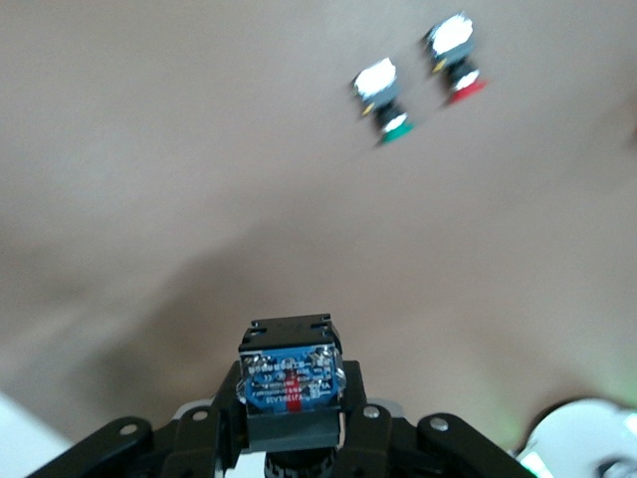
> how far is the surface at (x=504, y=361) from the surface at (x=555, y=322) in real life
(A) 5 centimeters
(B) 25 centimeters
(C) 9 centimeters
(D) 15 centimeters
(C)
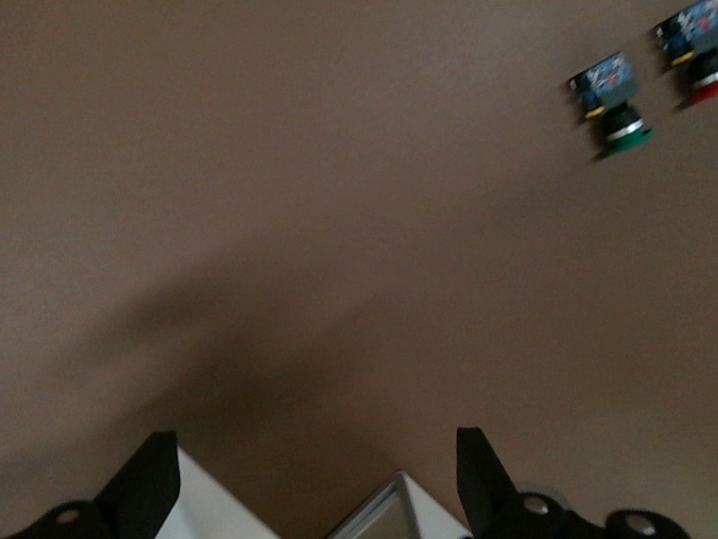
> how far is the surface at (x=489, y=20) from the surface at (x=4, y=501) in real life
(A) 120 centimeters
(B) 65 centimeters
(B)
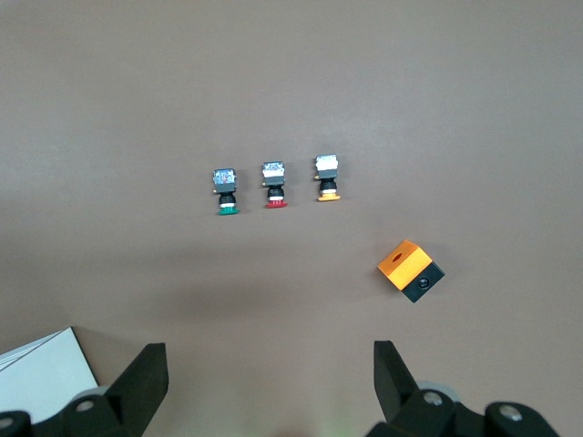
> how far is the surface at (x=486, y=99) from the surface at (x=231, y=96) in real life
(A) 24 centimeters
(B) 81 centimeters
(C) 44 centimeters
(C)
